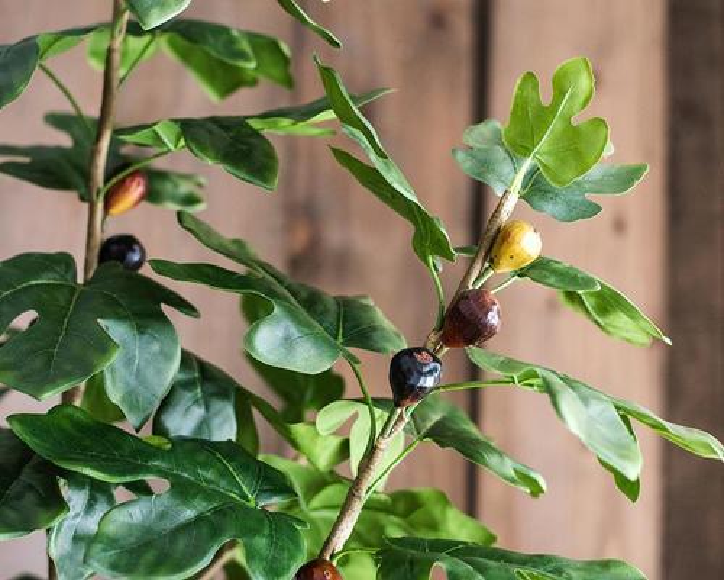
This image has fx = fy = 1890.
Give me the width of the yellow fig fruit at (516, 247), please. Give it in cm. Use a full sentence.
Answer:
The breadth of the yellow fig fruit at (516, 247) is about 2.4 centimetres.
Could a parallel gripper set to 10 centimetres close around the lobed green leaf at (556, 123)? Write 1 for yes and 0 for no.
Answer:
1
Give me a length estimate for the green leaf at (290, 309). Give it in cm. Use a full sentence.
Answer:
The length of the green leaf at (290, 309) is about 14.9 centimetres.
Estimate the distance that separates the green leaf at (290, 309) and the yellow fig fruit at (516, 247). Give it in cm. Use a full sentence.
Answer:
The real-world distance between the green leaf at (290, 309) and the yellow fig fruit at (516, 247) is approximately 13.1 centimetres.
